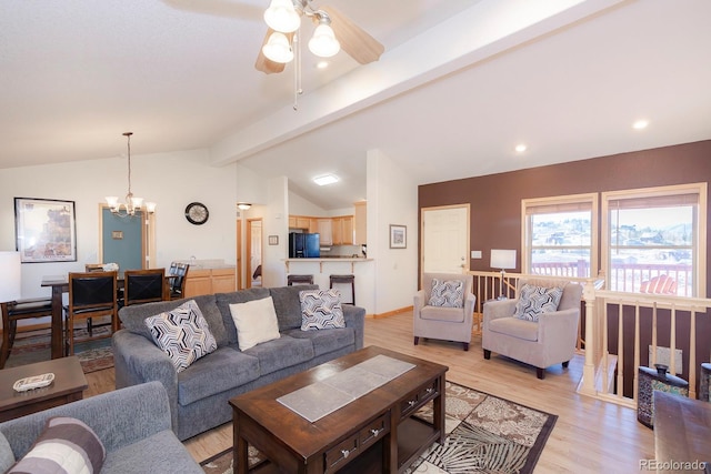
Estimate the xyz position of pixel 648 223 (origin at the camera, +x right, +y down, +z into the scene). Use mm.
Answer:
(4065, -185, 4434)

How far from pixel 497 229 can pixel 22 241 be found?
24.5ft

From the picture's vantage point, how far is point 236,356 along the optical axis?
240 cm

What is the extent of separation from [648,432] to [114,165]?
24.4 feet

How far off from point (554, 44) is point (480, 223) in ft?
11.1

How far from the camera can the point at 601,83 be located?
331 cm

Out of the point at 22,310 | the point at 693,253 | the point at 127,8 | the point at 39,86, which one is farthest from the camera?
the point at 693,253

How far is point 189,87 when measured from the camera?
3066mm

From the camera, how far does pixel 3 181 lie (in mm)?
4539

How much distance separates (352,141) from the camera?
17.7 feet

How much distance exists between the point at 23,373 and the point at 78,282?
6.84 feet

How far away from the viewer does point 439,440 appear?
2.08 m

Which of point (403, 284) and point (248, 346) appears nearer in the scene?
point (248, 346)

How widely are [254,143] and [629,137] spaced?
17.5ft

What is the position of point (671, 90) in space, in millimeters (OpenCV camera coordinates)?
(3274, -1519, 3307)

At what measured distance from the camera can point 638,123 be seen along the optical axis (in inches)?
153

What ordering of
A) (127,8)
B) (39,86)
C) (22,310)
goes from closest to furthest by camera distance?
(127,8) → (39,86) → (22,310)

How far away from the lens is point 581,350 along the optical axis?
4031 millimetres

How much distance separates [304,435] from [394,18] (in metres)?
3.05

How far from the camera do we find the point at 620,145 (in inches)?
173

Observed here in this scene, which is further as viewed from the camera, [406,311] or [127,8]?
[406,311]

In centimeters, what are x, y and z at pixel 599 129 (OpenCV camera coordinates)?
(314, -139, 411)

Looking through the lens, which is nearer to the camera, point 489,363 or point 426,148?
point 489,363
